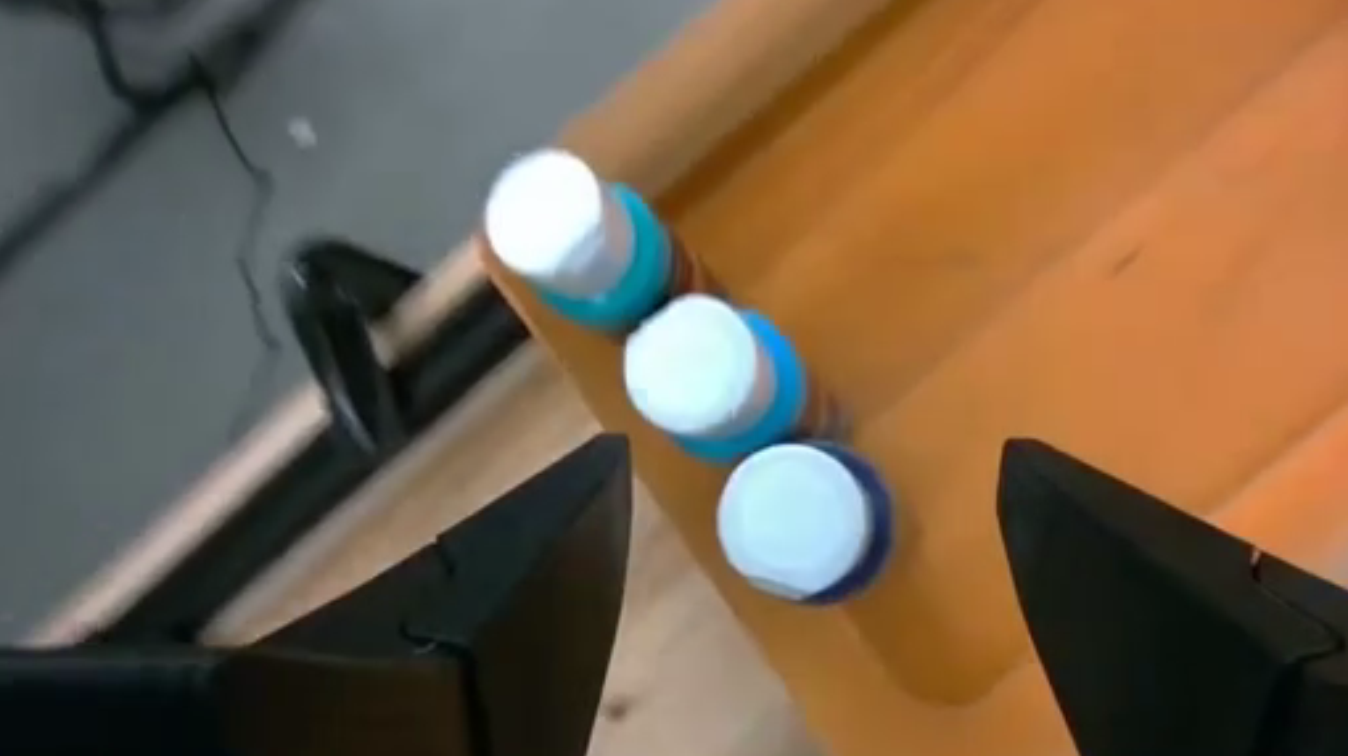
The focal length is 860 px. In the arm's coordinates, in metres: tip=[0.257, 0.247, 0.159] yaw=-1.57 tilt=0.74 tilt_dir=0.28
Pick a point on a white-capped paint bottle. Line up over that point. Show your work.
White-capped paint bottle: pixel (577, 233)
Going straight down, the gripper lands at: (857, 536)
Gap right in the picture ~ -0.053 m
Gap up in the picture ~ 0.062 m
Picture right, in the arm's axes = (cos(yaw), sin(yaw)) = (cos(-1.57), sin(-1.57)) = (0.001, -1.000)
Picture up, in the arm's axes = (-sin(yaw), cos(yaw)) = (1.000, 0.001)
Move = gap right * picture right + gap up * picture up = -0.053 * (0.001, -1.000) + 0.062 * (1.000, 0.001) = (0.062, 0.053) m
Target = tip + move = (0.257, 0.247) + (0.062, 0.053) = (0.319, 0.300) m
Distance to move = sqrt(0.062**2 + 0.053**2) = 0.082 m
Lined up already (within 0.02 m)? 0.082 >= 0.02, so no
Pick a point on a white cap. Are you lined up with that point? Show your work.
White cap: pixel (794, 498)
Going straight down, the gripper lands at: (857, 536)
Gap right in the picture ~ -0.010 m
Gap up in the picture ~ 0.007 m
Picture right, in the arm's axes = (cos(yaw), sin(yaw)) = (cos(-1.57), sin(-1.57)) = (0.001, -1.000)
Picture up, in the arm's axes = (-sin(yaw), cos(yaw)) = (1.000, 0.001)
Move = gap right * picture right + gap up * picture up = -0.010 * (0.001, -1.000) + 0.007 * (1.000, 0.001) = (0.007, 0.010) m
Target = tip + move = (0.257, 0.247) + (0.007, 0.010) = (0.264, 0.257) m
Distance to move = sqrt(0.007**2 + 0.010**2) = 0.012 m
Lined up (within 0.02 m)? 0.012 < 0.02, so yes
